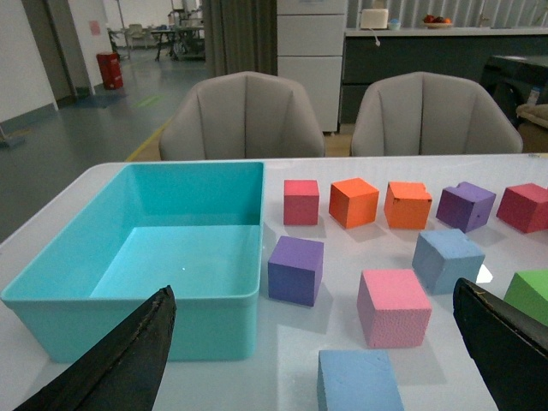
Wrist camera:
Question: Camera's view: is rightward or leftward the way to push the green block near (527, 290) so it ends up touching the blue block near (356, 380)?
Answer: leftward

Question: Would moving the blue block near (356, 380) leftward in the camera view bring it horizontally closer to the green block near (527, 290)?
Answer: no

